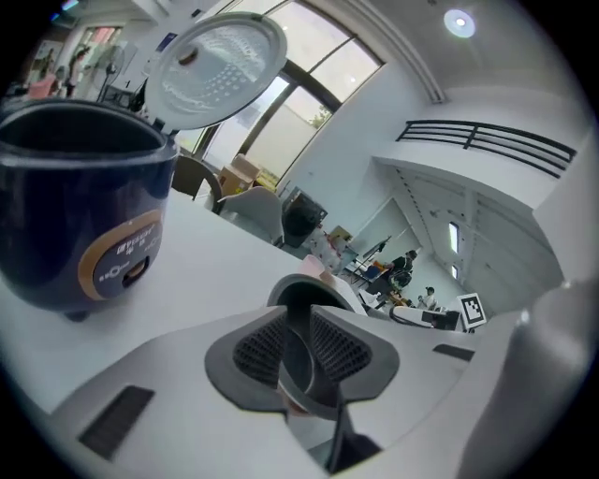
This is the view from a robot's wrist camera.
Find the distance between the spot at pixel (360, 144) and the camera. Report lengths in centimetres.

The depth is 287.5 centimetres.

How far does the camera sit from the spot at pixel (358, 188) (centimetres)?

Estimated at 346.8 centimetres.

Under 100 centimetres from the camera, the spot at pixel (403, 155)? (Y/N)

N

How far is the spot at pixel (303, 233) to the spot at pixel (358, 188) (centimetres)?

Estimated: 205.3 centimetres.

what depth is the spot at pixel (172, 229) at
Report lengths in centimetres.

I'd say 33.5 centimetres.

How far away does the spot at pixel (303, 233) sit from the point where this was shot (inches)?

107.8 inches, roughly.

